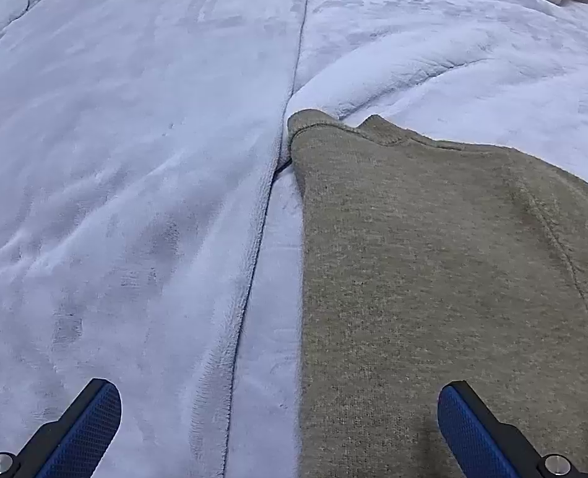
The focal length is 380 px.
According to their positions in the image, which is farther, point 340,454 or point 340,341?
point 340,341

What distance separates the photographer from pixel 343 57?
1.148ft

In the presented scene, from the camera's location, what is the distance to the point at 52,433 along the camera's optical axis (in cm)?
6.8

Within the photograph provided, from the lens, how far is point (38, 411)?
0.16 metres

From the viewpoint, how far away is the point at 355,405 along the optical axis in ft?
0.44

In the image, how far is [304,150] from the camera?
0.24 meters

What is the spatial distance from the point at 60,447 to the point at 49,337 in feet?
0.51

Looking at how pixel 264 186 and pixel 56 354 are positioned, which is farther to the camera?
pixel 264 186

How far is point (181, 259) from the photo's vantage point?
0.745 feet

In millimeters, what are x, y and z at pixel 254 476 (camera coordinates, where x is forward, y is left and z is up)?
(155, 18, -111)

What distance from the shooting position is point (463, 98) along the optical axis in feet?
1.05

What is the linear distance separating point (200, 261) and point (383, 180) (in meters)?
0.12

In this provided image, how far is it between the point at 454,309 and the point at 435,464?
6.9 cm

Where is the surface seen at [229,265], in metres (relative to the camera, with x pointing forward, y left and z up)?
(0.221, 0.038, -0.015)

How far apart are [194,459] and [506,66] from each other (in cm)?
45.3

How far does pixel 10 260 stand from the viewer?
21.9cm
